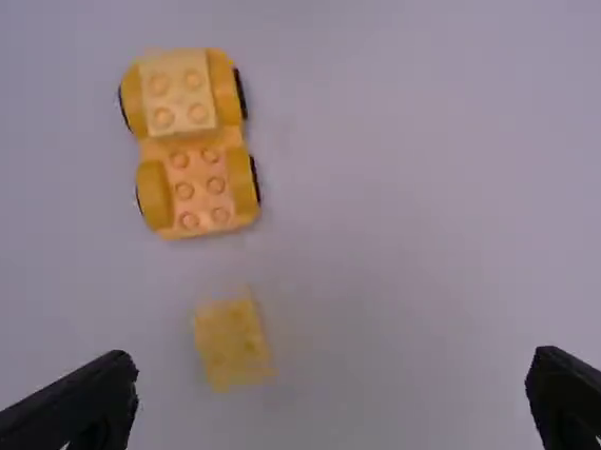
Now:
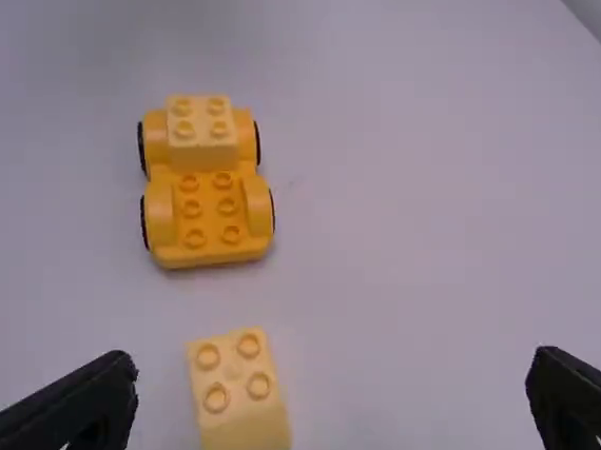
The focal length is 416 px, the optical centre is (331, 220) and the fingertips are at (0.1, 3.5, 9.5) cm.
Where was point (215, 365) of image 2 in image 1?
[214, 335]
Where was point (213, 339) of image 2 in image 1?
[211, 315]
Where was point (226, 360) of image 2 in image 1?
[222, 332]
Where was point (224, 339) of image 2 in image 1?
[220, 315]
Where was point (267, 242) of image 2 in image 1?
[254, 219]
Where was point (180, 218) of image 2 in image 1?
[174, 200]
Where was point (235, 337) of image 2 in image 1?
[229, 312]
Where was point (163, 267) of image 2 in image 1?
[167, 237]
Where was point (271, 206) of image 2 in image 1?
[253, 182]
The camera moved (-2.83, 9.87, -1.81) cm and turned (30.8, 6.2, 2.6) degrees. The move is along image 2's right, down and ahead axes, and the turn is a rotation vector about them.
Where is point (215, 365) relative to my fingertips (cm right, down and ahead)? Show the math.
Match in image 1: (214, 335)
Lens distortion: small
With the camera's turn undone = (214, 335) rotated by (-30.8, -6.2, -2.6) degrees = (117, 681)
Disparity in y = 681 - 365 = 316 px
Pixels from centre = 681 - 220 = 461 px
Depth = (focal length · move down - pixels from centre · move ahead) / disparity = (416 · 9.87 - 461 · (-1.81)) / 316 = (4105.92 - (-834.41)) / 316 = 4940.33 / 316 = 15.6 cm
Right of the camera = (x - centre x) · depth / focal length = (215 - 331) · 15.6 / 416 = -4.3 cm
Down from the camera = (y - centre y) · depth / focal length = (365 - 220) · 15.6 / 416 = 5.4 cm
From the fingertips = (right, down, depth) - fingertips = (-4.3, 5.4, 15.6) - (0.1, 3.5, 9.5) = (-4.4, 1.9, 6.1) cm
If I closed now, would that point be between the fingertips? no
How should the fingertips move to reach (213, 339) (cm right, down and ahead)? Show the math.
Match in image 1: (211, 315)
Lens distortion: small
With the camera's turn undone = (211, 315) rotated by (-30.8, -6.2, -2.6) degrees = (118, 641)
Disparity in y = 641 - 339 = 302 px
Pixels from centre = 641 - 220 = 421 px
Depth = (focal length · move down - pixels from centre · move ahead) / disparity = (416 · 9.87 - 421 · (-1.81)) / 302 = (4105.92 - (-762.01)) / 302 = 4867.93 / 302 = 16.1 cm
Right of the camera = (x - centre x) · depth / focal length = (213 - 331) · 16.1 / 416 = -4.6 cm
Down from the camera = (y - centre y) · depth / focal length = (339 - 220) · 16.1 / 416 = 4.6 cm
From the fingertips = (right, down, depth) - fingertips = (-4.6, 4.6, 16.1) - (0.1, 3.5, 9.5) = (-4.7, 1.1, 6.6) cm
If I closed now, would that point be between the fingertips? no
